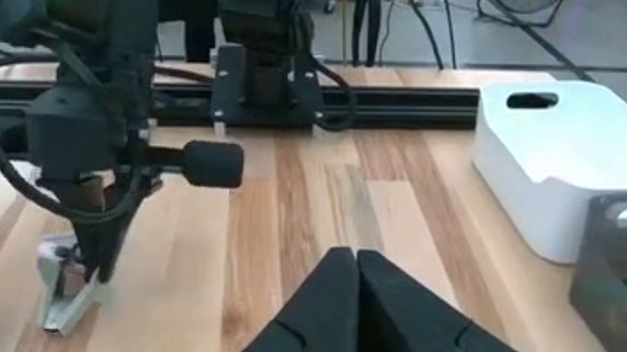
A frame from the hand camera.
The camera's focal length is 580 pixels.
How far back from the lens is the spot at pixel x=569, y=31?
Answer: approx. 362.2 centimetres
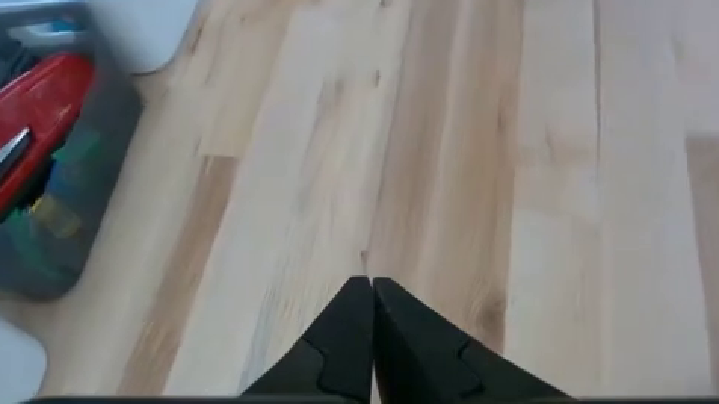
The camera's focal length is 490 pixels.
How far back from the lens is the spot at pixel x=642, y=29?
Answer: approx. 32.3 centimetres
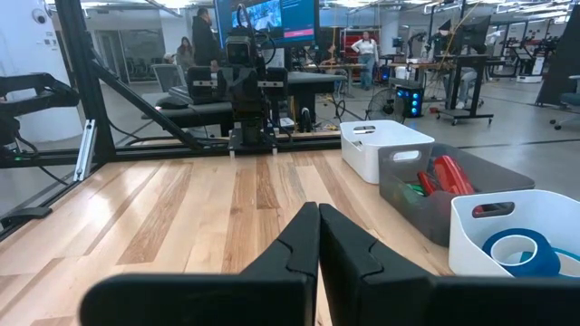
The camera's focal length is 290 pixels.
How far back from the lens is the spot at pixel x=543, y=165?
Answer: approx. 281.0 centimetres
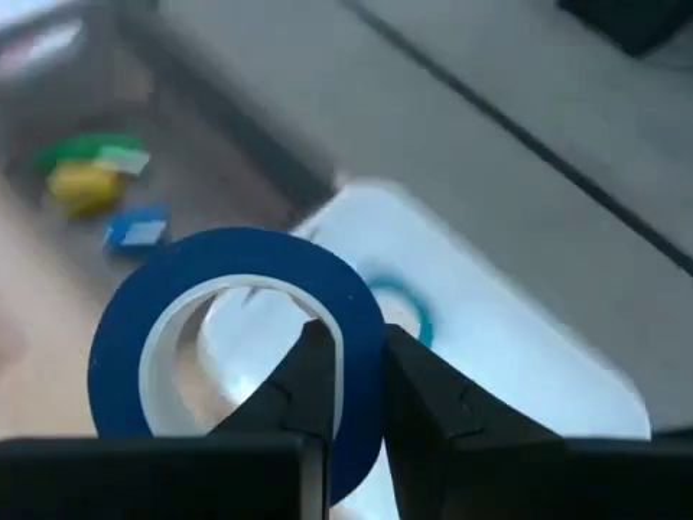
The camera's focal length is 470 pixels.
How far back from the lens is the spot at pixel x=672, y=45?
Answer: approx. 234.0 centimetres
